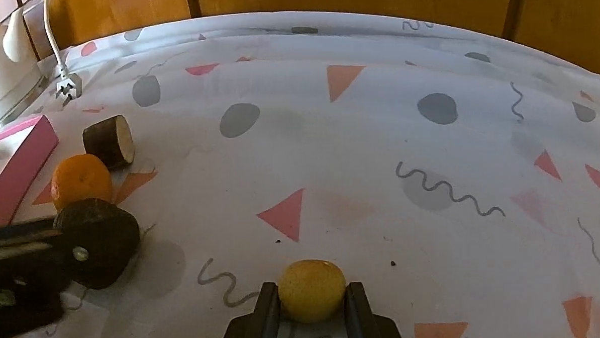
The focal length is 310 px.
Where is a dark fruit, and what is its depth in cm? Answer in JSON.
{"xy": [100, 243], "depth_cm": 12.0}
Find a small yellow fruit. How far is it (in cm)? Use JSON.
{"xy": [312, 297], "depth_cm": 10.8}
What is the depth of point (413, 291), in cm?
12.5
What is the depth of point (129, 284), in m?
0.129
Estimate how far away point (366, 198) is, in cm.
15.8
